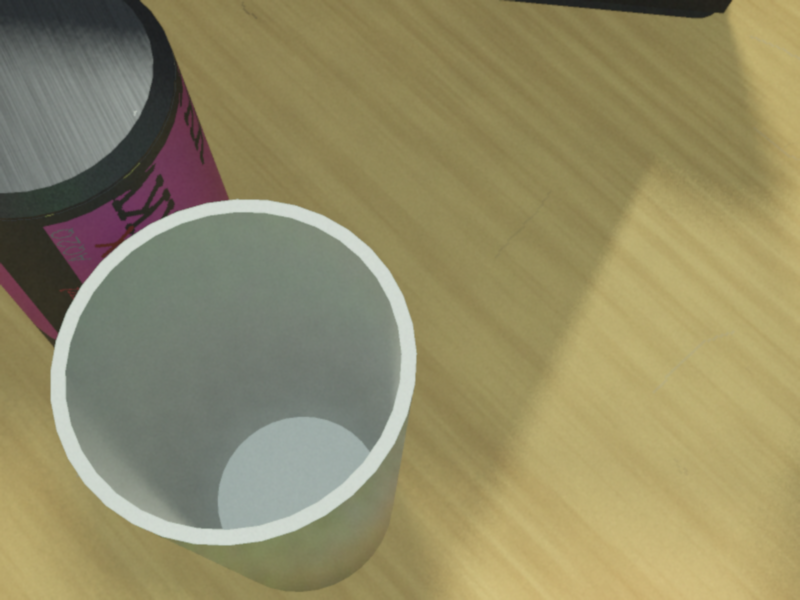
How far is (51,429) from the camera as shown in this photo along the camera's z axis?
14.74 inches

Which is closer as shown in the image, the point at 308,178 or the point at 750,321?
the point at 750,321

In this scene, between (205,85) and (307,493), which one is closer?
(307,493)

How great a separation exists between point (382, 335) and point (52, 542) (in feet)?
0.456

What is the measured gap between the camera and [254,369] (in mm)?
337

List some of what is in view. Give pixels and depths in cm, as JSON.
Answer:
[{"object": "cup", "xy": [242, 389], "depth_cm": 34.3}]

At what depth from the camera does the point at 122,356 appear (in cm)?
28.7

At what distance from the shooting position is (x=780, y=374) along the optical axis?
36.9cm

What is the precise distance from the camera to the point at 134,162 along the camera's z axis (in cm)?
27.2

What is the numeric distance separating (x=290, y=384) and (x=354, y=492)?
0.106 meters

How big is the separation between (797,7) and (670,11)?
0.044 meters

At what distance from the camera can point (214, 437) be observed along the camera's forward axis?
13.72 inches

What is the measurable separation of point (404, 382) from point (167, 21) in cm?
22.6

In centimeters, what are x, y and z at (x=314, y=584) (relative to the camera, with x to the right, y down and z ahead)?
(-2.3, 7.7, 33.7)

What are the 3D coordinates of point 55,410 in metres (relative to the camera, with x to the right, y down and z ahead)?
(-0.071, 0.023, 0.256)

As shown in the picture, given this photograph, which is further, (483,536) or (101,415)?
(483,536)

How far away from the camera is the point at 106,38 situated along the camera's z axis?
0.282 metres

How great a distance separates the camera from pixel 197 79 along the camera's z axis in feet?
1.384
